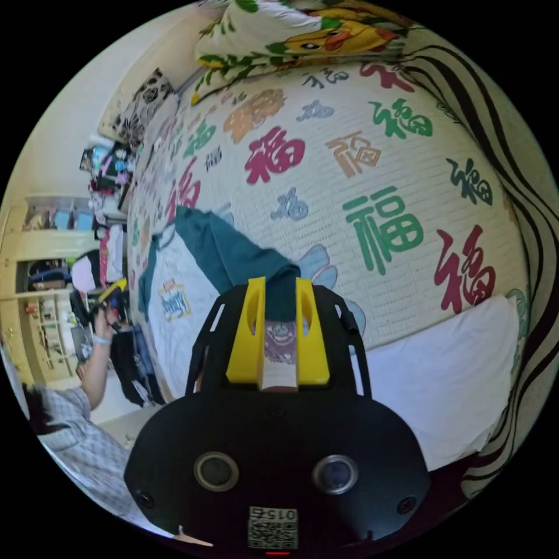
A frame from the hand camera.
Measured from the camera, the farther of pixel (229, 248) and pixel (345, 375) is pixel (229, 248).
The depth of pixel (245, 208) is 24 centimeters.
Pixel (334, 167) sits 17 centimeters from the camera.
The camera sees pixel (289, 138) at a depth of 20 centimeters.
From the viewpoint of this photo, pixel (287, 344) is 21 centimeters away.
Looking through the camera, pixel (255, 152) is about 23 centimeters away.
The actual distance between pixel (345, 375) and pixel (255, 152) is close to 32 centimeters.
